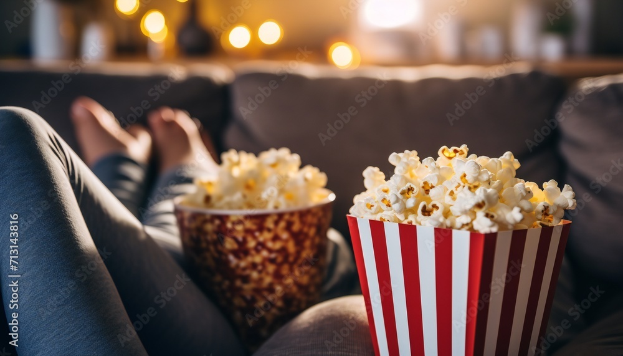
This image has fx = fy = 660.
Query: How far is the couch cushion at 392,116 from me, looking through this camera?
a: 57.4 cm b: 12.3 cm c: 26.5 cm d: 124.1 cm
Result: d
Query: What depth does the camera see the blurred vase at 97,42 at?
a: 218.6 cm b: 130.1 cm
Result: a
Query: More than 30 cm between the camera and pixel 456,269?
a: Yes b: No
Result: a
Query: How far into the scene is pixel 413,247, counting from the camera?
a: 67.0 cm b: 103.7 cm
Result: a
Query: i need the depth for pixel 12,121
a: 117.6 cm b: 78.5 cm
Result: b
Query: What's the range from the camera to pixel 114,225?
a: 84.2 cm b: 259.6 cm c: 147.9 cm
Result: a
